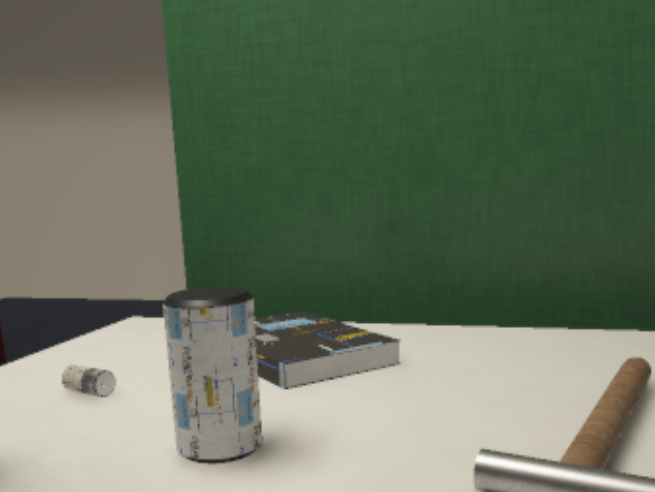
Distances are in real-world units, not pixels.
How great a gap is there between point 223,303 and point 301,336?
301 mm

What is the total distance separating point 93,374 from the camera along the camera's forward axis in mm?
665

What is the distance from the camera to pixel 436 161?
1097 mm

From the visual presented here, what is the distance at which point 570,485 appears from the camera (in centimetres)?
40.7

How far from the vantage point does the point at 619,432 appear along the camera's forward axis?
0.497 m

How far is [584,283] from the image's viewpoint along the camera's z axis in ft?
3.453

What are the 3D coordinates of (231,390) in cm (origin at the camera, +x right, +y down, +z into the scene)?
(-6.9, 10.4, 49.6)

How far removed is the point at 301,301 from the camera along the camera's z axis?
1189mm

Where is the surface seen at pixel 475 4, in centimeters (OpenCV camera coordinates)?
(20.6, -33.5, 105.8)

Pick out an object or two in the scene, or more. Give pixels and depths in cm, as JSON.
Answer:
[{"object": "can", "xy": [214, 372], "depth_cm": 49.0}, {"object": "hammer", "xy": [582, 460], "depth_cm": 42.9}, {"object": "book", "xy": [318, 349], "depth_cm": 71.9}, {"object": "battery", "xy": [88, 380], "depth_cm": 66.5}]

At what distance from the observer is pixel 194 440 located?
498mm

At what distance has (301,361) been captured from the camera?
0.680m
